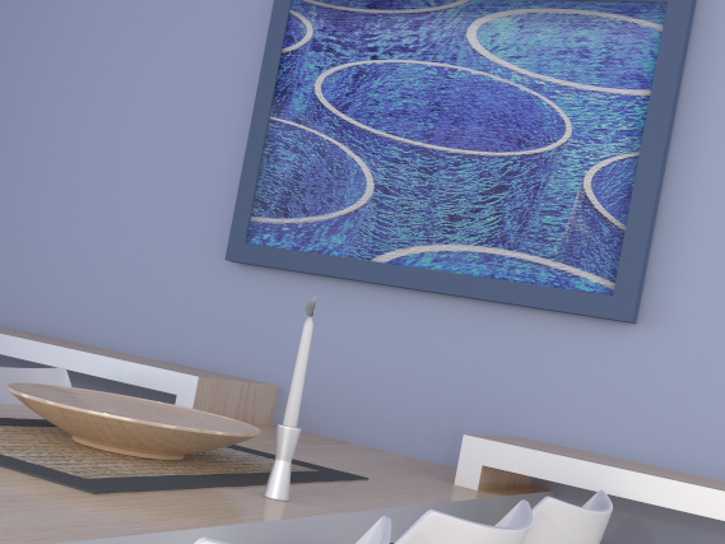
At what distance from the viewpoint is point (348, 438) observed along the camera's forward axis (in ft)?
10.9

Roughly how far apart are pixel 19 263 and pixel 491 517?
2114mm

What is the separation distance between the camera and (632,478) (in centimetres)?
254

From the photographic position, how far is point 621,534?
2.99 metres

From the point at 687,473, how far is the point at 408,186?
1087 mm

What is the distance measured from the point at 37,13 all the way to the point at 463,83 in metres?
1.72

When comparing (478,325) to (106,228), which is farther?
(106,228)

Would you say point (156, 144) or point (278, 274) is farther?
point (156, 144)

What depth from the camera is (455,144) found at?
3257mm

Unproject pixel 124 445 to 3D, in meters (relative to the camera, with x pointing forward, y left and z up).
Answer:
(1.99, 0.43, -0.31)

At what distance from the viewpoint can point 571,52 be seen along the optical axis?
316 centimetres

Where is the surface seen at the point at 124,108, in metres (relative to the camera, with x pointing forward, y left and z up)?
(3.85, 0.82, 0.56)

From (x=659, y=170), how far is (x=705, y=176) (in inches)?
4.9

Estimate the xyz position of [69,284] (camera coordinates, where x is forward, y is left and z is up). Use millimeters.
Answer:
(3847, 1015, -43)

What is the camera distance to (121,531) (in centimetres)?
134

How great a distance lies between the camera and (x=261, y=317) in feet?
11.5

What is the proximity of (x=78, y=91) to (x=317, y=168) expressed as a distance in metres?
1.06

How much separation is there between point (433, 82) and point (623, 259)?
757mm

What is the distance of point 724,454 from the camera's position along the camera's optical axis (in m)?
2.92

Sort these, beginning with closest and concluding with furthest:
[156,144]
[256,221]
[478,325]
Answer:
[478,325], [256,221], [156,144]

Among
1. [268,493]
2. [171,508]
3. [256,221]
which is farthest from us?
[256,221]

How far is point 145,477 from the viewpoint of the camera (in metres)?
1.80
